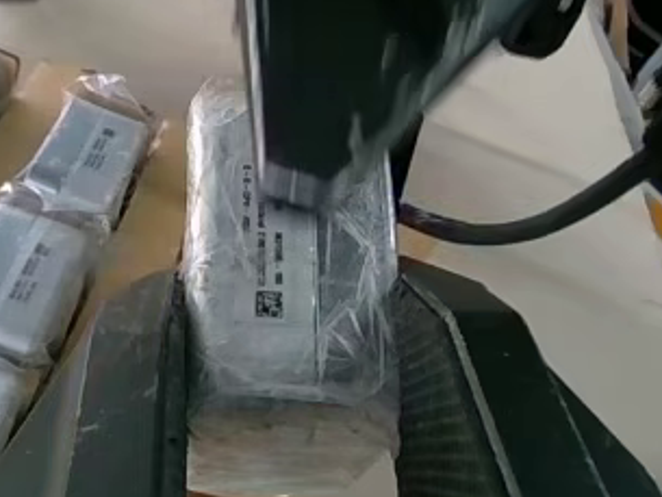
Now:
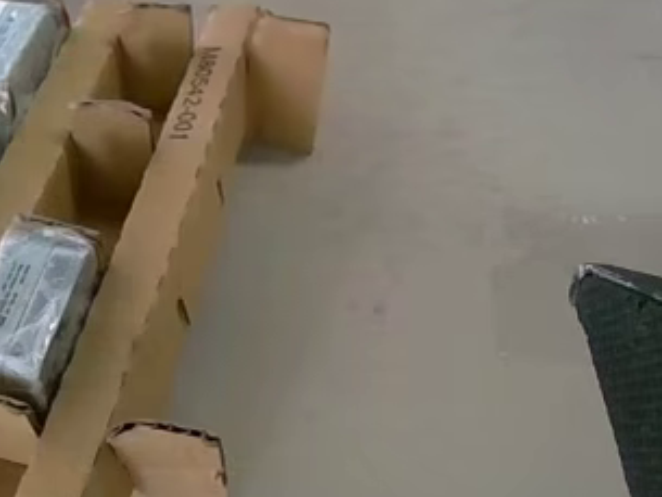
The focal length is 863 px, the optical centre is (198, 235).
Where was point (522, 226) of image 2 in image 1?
hidden
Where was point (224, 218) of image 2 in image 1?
hidden
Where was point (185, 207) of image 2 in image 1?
hidden
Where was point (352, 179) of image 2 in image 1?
hidden
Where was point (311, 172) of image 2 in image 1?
hidden
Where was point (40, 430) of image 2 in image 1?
out of view
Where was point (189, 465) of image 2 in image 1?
out of view
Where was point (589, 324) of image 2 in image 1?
on the gripper
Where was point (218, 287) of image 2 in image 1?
hidden
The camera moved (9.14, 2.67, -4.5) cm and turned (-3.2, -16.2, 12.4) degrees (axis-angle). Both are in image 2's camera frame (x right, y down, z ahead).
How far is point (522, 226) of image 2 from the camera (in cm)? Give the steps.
Match in image 1: hidden, so can't triangulate
Depth ≈ 26.2 cm
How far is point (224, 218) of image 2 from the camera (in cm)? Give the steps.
Match in image 1: hidden, so can't triangulate
Depth ≈ 27.0 cm
